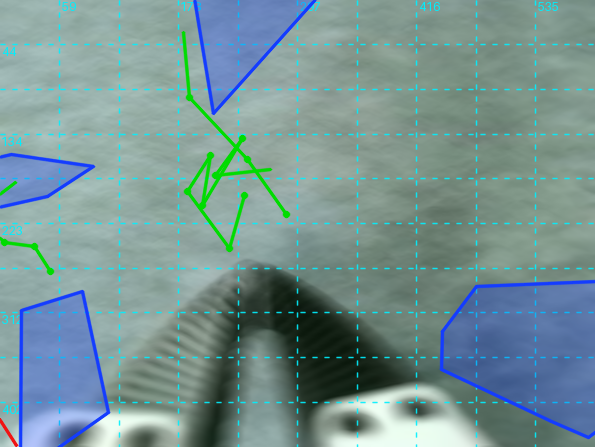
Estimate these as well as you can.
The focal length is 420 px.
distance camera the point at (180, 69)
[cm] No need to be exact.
~17 cm.
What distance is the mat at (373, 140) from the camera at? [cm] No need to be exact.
~16 cm.
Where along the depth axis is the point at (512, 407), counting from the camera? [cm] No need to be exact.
~14 cm.
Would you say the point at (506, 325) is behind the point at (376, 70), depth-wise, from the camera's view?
No.
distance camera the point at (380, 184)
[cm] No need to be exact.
~15 cm.
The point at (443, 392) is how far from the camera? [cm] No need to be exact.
~14 cm.
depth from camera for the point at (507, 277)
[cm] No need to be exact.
~14 cm.
